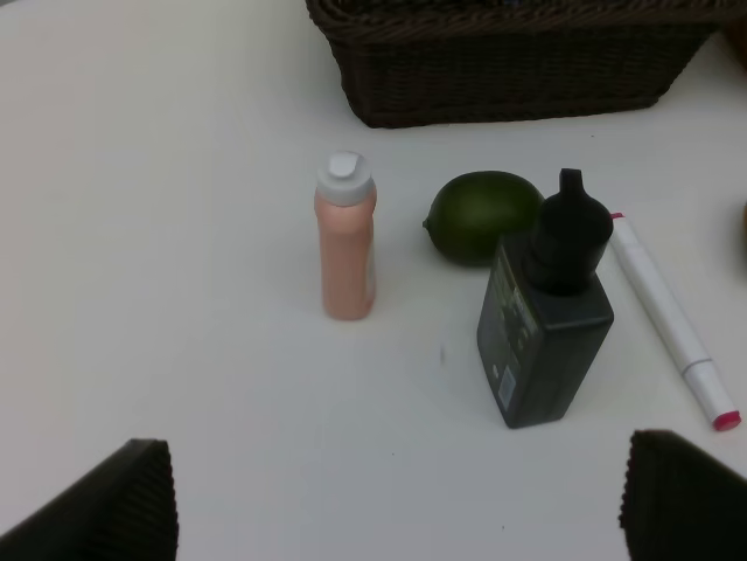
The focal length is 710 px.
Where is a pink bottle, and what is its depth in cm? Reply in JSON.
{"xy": [348, 251], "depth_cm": 38.1}
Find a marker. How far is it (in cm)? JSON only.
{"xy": [672, 317], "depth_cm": 42.7}
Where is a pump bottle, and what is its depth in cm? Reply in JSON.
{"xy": [545, 317], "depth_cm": 30.9}
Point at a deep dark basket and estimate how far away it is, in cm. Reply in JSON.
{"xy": [514, 83], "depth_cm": 51.0}
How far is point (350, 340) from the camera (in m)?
0.429
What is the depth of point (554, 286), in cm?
31.1
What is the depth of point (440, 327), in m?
0.436
